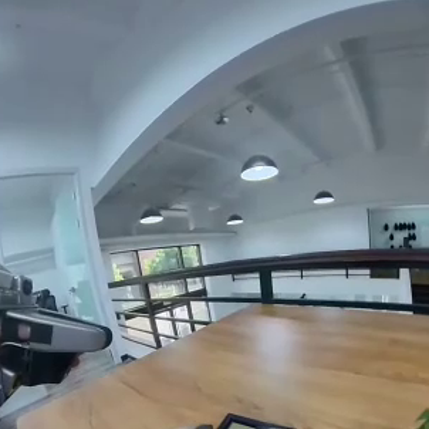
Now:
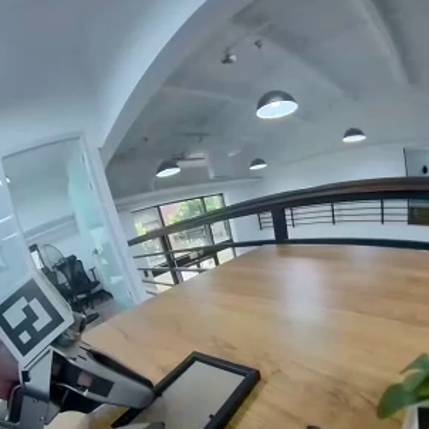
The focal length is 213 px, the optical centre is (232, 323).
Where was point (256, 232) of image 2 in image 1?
[229, 283]
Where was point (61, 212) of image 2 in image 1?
[42, 243]
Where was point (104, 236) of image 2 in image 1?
[83, 275]
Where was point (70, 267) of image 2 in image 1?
[42, 302]
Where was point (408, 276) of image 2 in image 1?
[388, 338]
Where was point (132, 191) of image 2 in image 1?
[114, 233]
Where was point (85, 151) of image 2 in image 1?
[78, 188]
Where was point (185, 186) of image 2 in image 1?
[165, 234]
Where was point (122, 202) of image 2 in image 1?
[104, 242]
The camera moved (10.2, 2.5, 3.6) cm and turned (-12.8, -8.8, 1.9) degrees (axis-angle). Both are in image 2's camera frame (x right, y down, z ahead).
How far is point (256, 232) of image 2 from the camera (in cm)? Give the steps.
Same point in image 1: (229, 283)
Lens distortion: too large to triangulate
Depth by eye ≈ 644.9 cm
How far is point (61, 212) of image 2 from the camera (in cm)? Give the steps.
Same point in image 1: (42, 243)
Lens distortion: too large to triangulate
Depth by eye ≈ 292.4 cm
